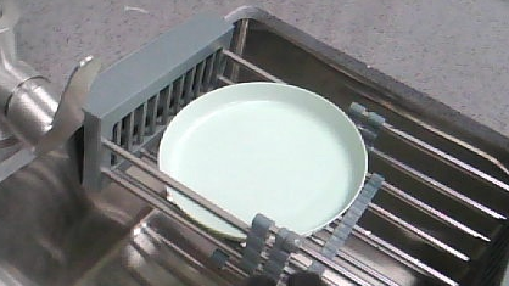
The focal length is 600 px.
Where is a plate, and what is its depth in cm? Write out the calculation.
Position in the image: (267, 147)
Opposite edges: (190, 103), (352, 201)
Span in pixels = sqrt((352 - 190)^2 + (201 - 103)^2) = 189 px
Real span: about 17.8 cm
Distance from the camera = focal length * real span / span in pixels = 600 * 17.8 / 189 = 56.5 cm
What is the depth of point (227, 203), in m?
0.513
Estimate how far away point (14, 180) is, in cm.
42.8
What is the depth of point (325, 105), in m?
0.578
